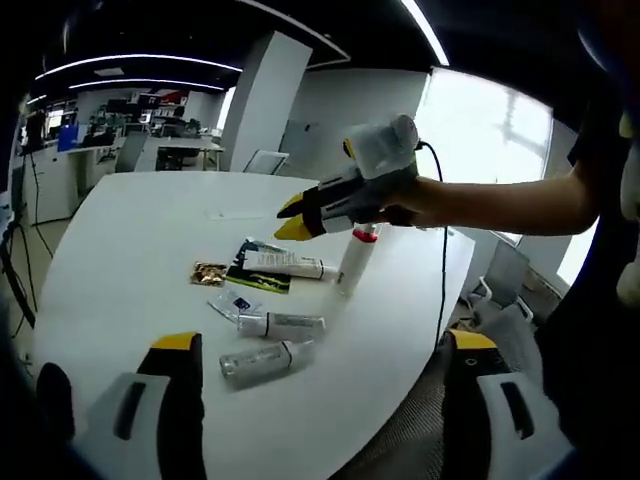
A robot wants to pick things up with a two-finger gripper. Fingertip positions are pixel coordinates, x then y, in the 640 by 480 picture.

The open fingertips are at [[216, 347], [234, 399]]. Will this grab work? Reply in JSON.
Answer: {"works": false, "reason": "off_balance"}

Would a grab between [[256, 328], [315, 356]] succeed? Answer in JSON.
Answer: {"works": false, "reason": "finger_hits_object"}

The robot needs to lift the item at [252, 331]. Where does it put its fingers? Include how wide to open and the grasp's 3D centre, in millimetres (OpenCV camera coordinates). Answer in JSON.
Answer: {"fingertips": [[258, 340], [281, 387]], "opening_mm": 75, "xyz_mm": [-69, 153, 222]}

